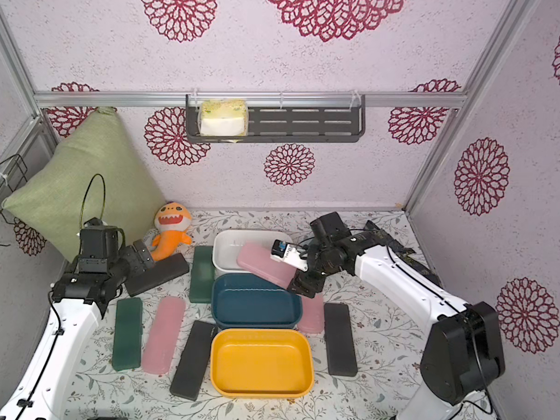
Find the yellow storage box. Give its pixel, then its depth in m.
(279, 361), 0.878 m
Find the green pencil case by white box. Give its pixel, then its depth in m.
(203, 273), 1.055 m
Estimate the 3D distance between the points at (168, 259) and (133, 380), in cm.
36.7
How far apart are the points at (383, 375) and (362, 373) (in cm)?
5.3
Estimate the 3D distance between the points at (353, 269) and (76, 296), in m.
0.47
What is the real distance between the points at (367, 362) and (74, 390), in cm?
74.2
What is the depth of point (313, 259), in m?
0.76
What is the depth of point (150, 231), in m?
1.18
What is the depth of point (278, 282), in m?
0.86
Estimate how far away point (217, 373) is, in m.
0.87
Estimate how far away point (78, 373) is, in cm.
87.0
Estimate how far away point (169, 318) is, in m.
0.96
